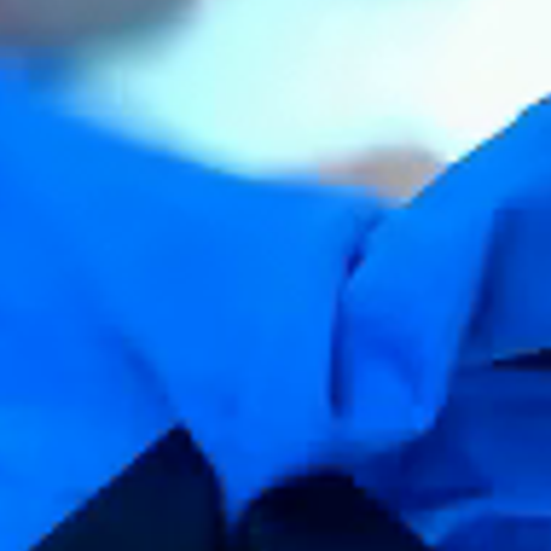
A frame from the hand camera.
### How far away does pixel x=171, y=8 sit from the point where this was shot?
18.6 in

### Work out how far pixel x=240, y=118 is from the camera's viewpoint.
17.9 in

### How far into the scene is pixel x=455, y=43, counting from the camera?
16.9 in

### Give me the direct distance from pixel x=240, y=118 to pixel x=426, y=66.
2.6 in

